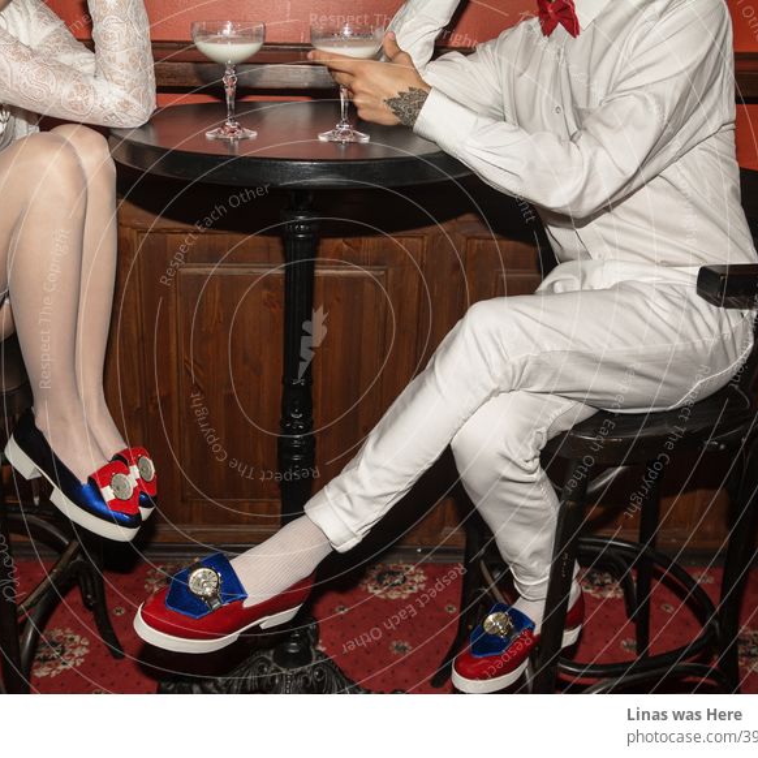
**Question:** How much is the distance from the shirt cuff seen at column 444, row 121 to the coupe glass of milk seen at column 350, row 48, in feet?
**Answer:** Roughly 0.7 ft.

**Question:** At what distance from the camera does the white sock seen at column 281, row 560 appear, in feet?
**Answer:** Roughly 7.6 ft.

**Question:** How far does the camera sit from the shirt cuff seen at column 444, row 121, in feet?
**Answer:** Roughly 7.5 ft.

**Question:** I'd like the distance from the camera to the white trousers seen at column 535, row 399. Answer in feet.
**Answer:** Roughly 7.5 ft.

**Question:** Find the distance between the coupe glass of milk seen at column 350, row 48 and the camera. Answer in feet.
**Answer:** Roughly 7.7 ft.

